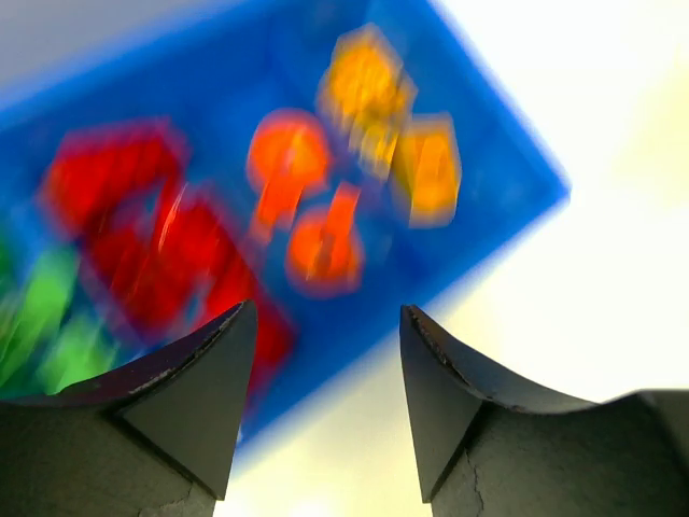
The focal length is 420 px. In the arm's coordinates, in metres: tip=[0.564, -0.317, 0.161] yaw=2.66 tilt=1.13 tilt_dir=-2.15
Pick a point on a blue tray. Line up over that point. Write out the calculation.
Blue tray: pixel (213, 70)
Where the gripper would land: (296, 332)
Gap right in the picture ≈ -0.061 m
Gap up in the picture ≈ 0.158 m
Picture right, in the arm's axes = (cos(yaw), sin(yaw)) = (cos(2.66), sin(2.66)) = (-0.886, 0.463)
Picture up, in the arm's axes = (-sin(yaw), cos(yaw)) = (-0.463, -0.886)
Move = gap right * picture right + gap up * picture up = -0.061 * (-0.886, 0.463) + 0.158 * (-0.463, -0.886) = (-0.019, -0.168) m
Goal = tip + move = (0.564, -0.317) + (-0.019, -0.168) = (0.545, -0.485) m
Distance to move = sqrt((-0.019)^2 + (-0.168)^2) = 0.169 m
Lined up to begin with (within 0.02 m)? 0.169 >= 0.02, so no
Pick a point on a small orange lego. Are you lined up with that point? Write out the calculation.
Small orange lego: pixel (324, 248)
Where the gripper would land: (296, 332)
Gap right in the picture ≈ 0.016 m
Gap up in the picture ≈ 0.056 m
Picture right, in the arm's axes = (cos(yaw), sin(yaw)) = (cos(2.66), sin(2.66)) = (-0.886, 0.463)
Picture up, in the arm's axes = (-sin(yaw), cos(yaw)) = (-0.463, -0.886)
Move = gap right * picture right + gap up * picture up = 0.016 * (-0.886, 0.463) + 0.056 * (-0.463, -0.886) = (-0.040, -0.042) m
Goal = tip + move = (0.564, -0.317) + (-0.040, -0.042) = (0.524, -0.359) m
Distance to move = sqrt((-0.040)^2 + (-0.042)^2) = 0.058 m
Lined up (within 0.02 m)? 0.058 >= 0.02, so no
